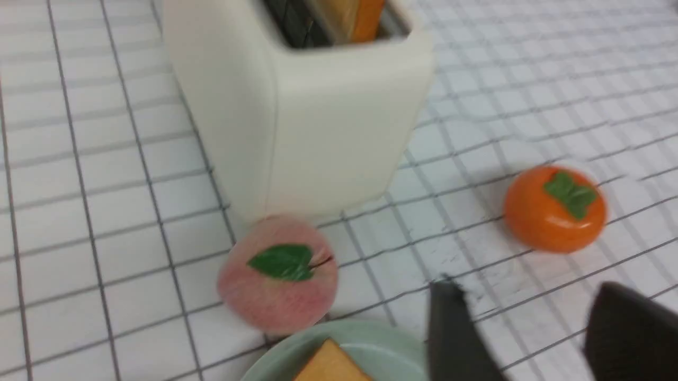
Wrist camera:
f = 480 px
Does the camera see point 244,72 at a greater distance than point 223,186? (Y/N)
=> N
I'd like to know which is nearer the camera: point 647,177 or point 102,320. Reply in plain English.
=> Point 102,320 is nearer the lens.
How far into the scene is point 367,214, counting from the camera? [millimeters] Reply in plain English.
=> I'd say 416 mm.
